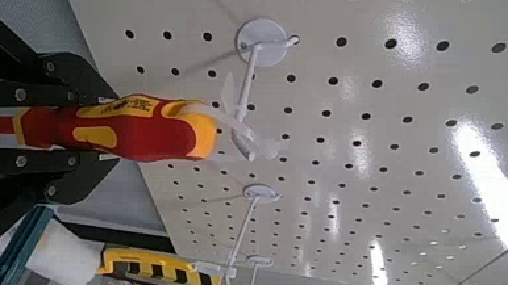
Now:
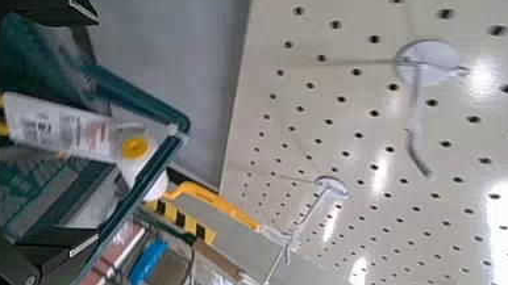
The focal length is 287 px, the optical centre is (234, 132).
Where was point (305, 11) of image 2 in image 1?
[134, 33]
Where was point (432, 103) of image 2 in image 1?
[292, 78]
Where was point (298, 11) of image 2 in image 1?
[129, 34]
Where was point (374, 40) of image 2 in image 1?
[208, 37]
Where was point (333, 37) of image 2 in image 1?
[173, 47]
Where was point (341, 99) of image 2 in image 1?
[214, 104]
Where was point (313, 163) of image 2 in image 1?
[231, 176]
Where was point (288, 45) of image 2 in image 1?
[141, 70]
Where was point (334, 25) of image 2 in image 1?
[167, 35]
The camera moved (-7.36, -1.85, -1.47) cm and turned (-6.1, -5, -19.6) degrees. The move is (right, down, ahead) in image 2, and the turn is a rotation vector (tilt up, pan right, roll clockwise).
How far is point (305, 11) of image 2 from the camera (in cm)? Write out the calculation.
In image 1: (134, 33)
Lens distortion: small
Corrected for the turn = (134, 33) rotated by (6.1, 5, 19.6) degrees = (202, -24)
Disparity in x = 202 - 305 = -103 px
Pixels from centre = 202 - 234 = -32 px
Depth = (focal length * move right - pixels from centre * move ahead) / disparity = (287 * (-7.36) - (-32) * (-1.47)) / (-103) = (-2112.32 - 47.04) / (-103) = -2159.36 / (-103) = 21.0 cm
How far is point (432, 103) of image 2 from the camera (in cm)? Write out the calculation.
In image 1: (292, 78)
Lens distortion: small
Corrected for the turn = (292, 78) rotated by (6.1, 5, 19.6) degrees = (341, 73)
Disparity in x = 341 - 432 = -91 px
Pixels from centre = 341 - 234 = 107 px
Depth = (focal length * move right - pixels from centre * move ahead) / disparity = (287 * (-7.36) - 107 * (-1.47)) / (-91) = (-2112.32 - (-157.29)) / (-91) = -1955.03 / (-91) = 21.5 cm
